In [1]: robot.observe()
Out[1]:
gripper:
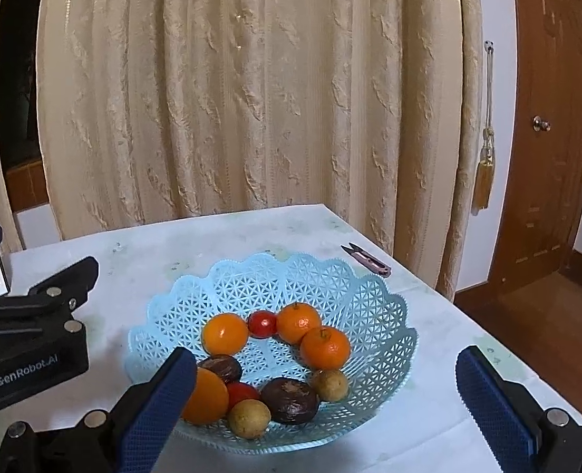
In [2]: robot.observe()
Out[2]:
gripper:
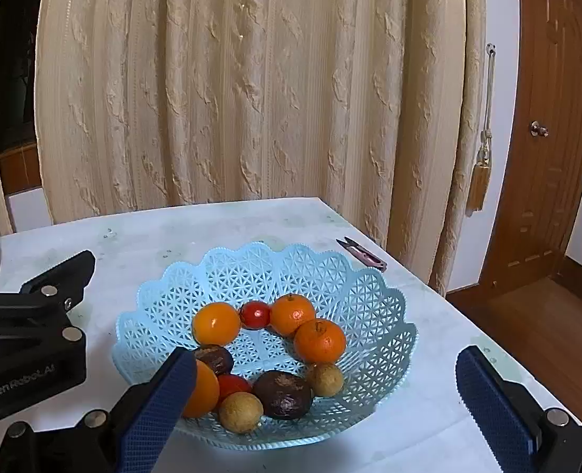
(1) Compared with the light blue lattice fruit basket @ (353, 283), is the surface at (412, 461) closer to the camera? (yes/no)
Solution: yes
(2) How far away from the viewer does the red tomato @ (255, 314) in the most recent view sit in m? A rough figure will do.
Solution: around 0.27m
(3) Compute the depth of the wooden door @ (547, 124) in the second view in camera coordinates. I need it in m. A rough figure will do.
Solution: around 1.16m
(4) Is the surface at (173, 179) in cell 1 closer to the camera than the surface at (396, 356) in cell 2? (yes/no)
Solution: no
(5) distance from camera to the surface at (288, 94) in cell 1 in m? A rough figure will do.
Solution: around 0.78m
